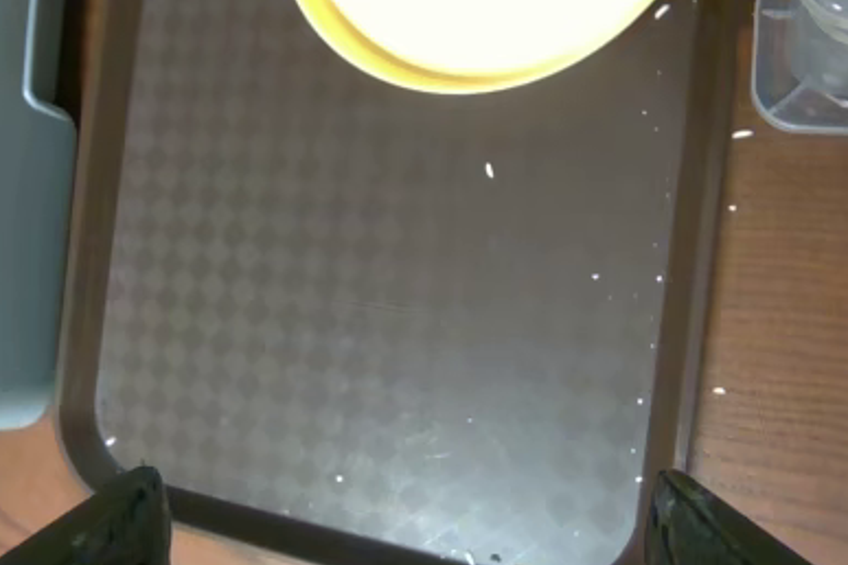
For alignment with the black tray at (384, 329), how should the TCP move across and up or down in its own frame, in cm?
Left 0.8 centimetres, down 8.5 centimetres.

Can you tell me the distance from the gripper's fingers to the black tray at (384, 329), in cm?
About 22.3 centimetres.

